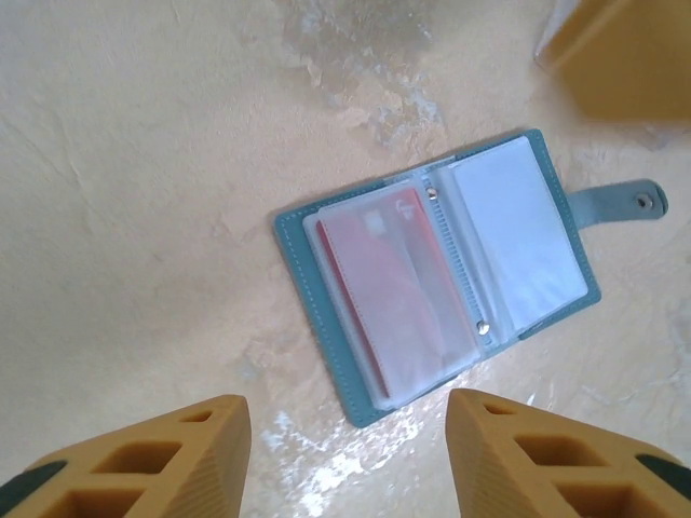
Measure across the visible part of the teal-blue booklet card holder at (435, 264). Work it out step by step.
Actual size ≈ 17.6 cm
Opposite edges: (311, 324), (660, 188)
Size in pixels = √((660 − 311)² + (324 − 188)²) = 375 px
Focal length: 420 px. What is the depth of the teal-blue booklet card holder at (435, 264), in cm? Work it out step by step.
Distance from the camera = focal length × actual size / size in pixels = 420 × 17.6 / 375 = 19.7 cm
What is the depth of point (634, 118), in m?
0.087
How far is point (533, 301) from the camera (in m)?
0.223
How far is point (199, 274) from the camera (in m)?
0.181
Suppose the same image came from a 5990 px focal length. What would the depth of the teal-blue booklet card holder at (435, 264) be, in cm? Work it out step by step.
Distance from the camera = focal length × actual size / size in pixels = 5990 × 17.6 / 375 = 281.1 cm
